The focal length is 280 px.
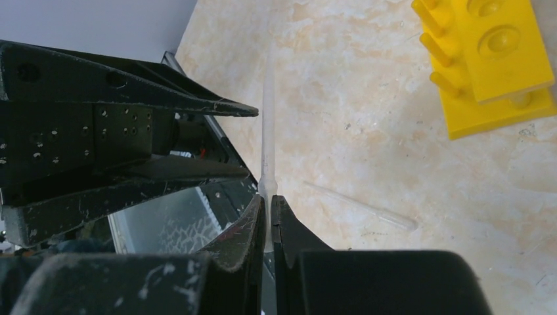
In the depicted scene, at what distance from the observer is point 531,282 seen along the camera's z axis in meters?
0.229

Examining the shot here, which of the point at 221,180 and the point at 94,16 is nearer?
the point at 221,180

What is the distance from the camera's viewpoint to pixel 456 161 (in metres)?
0.272

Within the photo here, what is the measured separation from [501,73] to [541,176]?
11.3cm

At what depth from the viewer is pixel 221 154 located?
20.58 inches

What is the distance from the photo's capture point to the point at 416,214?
29.4 centimetres

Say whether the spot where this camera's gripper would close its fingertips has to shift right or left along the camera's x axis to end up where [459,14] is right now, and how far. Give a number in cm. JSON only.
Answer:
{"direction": "right", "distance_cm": 13.1}

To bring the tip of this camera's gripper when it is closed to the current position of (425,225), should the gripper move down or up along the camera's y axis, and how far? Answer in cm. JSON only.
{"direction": "down", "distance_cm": 4.7}

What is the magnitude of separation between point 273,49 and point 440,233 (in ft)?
1.158

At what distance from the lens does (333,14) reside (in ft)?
1.255

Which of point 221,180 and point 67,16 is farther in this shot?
point 67,16

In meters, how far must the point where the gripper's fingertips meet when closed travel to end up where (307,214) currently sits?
0.251

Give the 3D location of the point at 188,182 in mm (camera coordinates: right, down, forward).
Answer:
(-53, 14, 169)

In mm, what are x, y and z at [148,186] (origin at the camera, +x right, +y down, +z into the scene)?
(-73, 15, 158)

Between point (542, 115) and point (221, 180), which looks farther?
point (542, 115)

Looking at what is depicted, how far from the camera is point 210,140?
54.8 cm

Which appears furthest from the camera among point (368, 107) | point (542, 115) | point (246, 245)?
point (368, 107)

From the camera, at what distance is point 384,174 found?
32.0 centimetres

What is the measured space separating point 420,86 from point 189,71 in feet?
1.671

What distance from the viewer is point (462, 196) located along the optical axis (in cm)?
26.6

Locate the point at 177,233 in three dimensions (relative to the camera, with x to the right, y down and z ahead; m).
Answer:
(-0.222, 0.161, 0.617)

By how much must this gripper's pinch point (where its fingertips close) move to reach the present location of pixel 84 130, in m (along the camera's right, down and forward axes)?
(-0.100, -0.036, 0.001)

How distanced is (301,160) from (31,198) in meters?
0.314

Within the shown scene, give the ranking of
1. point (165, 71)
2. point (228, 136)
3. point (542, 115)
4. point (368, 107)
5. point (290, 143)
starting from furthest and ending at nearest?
1. point (228, 136)
2. point (290, 143)
3. point (368, 107)
4. point (542, 115)
5. point (165, 71)

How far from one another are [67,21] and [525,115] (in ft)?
2.552

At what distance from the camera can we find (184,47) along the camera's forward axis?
2.195ft

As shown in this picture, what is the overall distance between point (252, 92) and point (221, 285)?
1.544 feet
